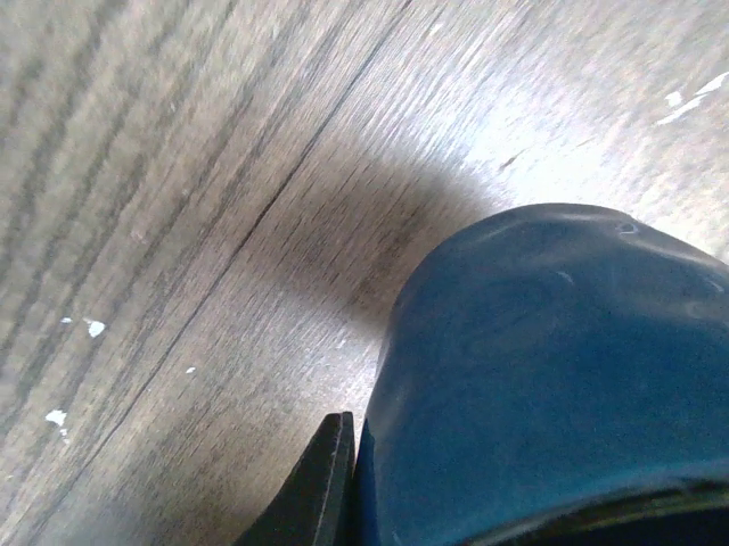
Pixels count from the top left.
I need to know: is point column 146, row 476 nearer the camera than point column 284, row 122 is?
no
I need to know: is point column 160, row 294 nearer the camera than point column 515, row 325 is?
no
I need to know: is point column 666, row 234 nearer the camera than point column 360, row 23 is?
no
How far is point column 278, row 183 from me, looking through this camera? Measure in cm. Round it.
It's roughly 13 centimetres from the lens.
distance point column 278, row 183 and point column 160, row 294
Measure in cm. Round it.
They're about 5 centimetres apart.
